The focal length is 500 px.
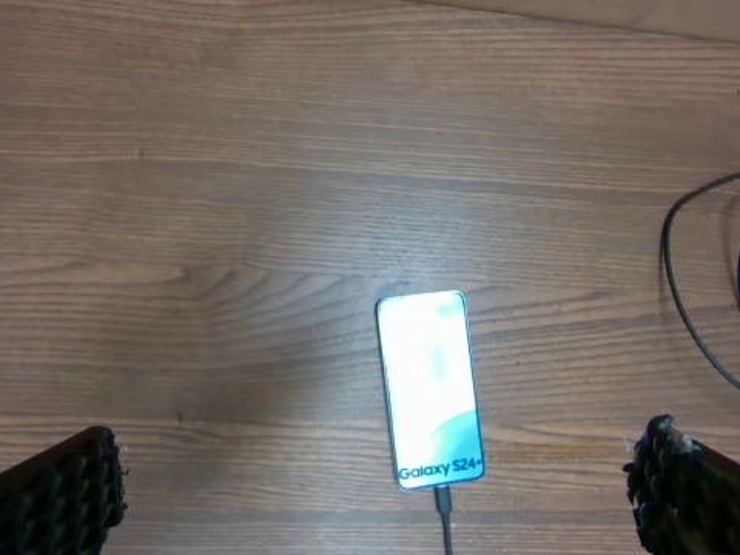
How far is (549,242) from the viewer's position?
0.45 m

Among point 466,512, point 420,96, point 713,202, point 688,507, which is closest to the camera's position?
point 688,507

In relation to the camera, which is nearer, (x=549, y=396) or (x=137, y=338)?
(x=137, y=338)

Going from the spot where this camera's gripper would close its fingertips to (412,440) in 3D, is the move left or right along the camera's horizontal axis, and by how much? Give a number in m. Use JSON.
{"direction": "right", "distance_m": 0.037}

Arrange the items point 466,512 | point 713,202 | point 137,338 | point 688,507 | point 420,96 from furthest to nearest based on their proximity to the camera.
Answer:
point 713,202 > point 420,96 > point 466,512 > point 137,338 > point 688,507

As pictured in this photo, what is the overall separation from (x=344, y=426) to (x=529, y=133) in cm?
30.8

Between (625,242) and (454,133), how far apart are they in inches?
7.41

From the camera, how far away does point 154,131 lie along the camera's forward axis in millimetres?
412

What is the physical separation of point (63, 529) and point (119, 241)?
1.202ft

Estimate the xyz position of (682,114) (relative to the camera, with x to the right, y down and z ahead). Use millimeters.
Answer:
(302, -157, 486)

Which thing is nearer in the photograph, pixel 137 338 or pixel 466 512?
pixel 137 338

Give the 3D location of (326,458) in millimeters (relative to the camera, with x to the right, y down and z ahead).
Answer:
(-36, 148, 409)

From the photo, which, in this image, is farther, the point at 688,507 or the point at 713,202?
the point at 713,202

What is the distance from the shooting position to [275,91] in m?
0.43

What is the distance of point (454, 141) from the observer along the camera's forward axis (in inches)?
17.69

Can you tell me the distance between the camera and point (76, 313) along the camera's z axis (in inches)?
15.38

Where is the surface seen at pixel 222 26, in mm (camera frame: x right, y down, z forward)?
(-127, -216, 428)

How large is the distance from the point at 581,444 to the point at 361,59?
392 mm

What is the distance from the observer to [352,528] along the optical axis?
0.41 metres

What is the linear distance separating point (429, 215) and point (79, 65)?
318 mm

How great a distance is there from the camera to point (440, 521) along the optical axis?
41.8 cm

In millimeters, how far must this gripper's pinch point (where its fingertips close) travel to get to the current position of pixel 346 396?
327

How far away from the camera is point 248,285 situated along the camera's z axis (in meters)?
0.41

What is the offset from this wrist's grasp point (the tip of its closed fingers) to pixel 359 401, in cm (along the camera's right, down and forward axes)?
(-0.6, 6.9, 32.1)

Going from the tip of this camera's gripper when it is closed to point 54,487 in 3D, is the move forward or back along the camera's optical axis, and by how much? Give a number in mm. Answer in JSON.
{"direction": "back", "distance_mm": 24}

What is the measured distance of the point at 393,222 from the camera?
434 mm

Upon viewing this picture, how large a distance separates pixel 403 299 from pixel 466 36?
251mm
